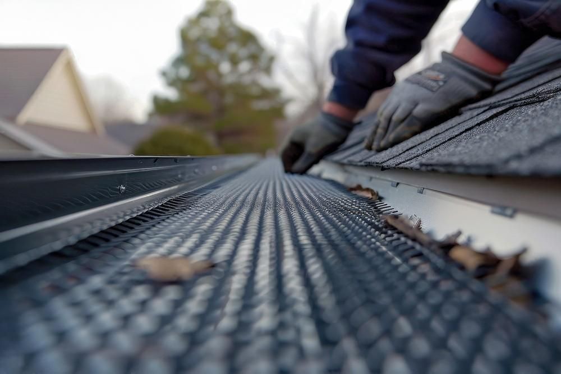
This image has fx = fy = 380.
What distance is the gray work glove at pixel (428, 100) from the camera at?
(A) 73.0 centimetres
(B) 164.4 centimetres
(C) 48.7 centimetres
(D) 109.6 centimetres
C
